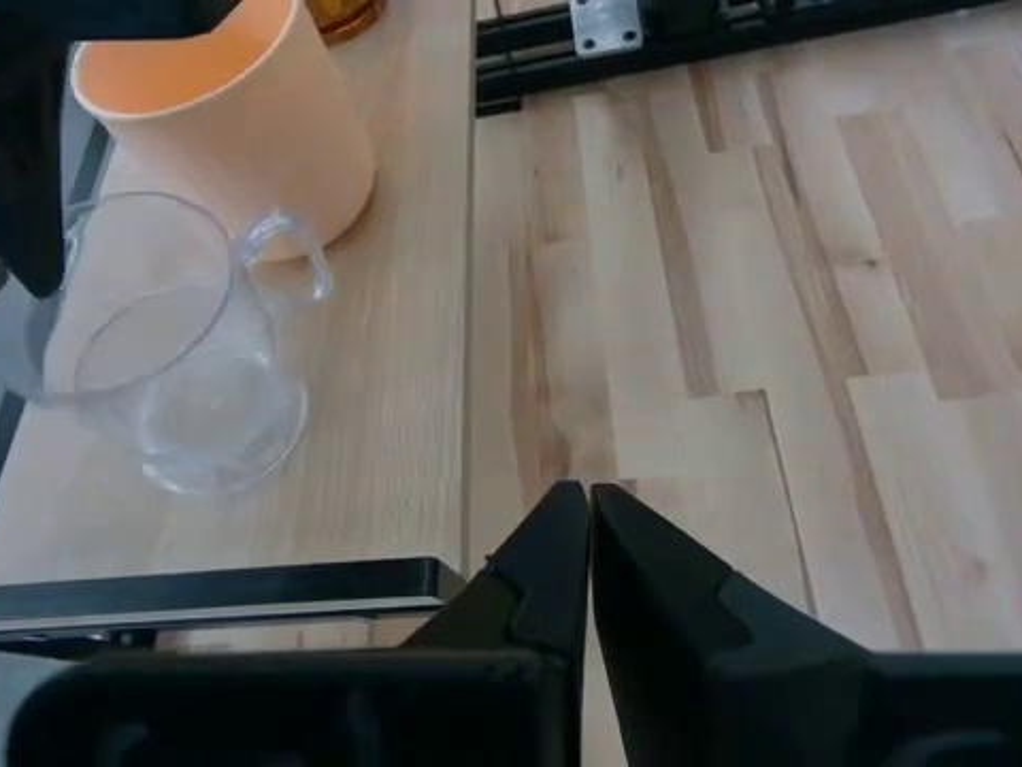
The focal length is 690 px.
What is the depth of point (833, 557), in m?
0.344
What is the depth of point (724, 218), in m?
0.448
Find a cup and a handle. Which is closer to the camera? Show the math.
Cup: at (226, 107), depth ≈ 22.5 cm
Handle: at (277, 224), depth ≈ 26.5 cm
Compare the depths: 22.5 < 26.5
Closer: cup
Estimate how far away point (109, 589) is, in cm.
21.3
